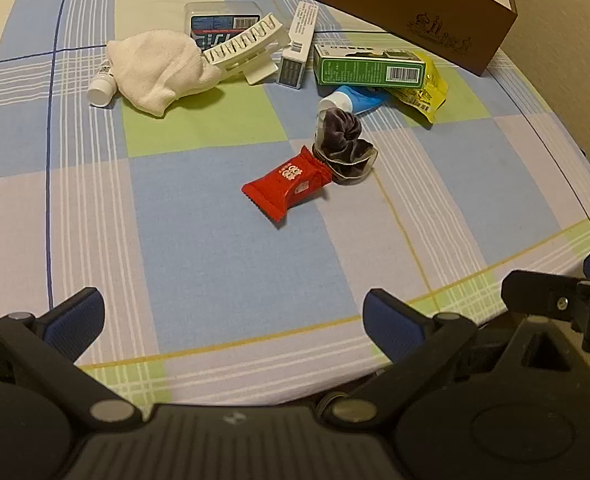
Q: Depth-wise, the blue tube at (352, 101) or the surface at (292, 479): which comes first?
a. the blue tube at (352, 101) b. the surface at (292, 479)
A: b. the surface at (292, 479)
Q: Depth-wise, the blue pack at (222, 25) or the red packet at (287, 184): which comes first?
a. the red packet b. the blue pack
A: a. the red packet
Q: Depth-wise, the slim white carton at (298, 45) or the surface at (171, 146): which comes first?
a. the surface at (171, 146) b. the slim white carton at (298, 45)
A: a. the surface at (171, 146)
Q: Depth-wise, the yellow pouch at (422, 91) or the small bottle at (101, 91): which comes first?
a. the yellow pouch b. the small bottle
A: b. the small bottle
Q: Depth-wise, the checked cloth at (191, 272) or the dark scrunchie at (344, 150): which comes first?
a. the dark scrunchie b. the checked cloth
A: b. the checked cloth
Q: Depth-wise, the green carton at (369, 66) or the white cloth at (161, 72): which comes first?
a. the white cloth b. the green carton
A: a. the white cloth
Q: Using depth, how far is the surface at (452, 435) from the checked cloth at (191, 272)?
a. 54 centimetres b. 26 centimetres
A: b. 26 centimetres
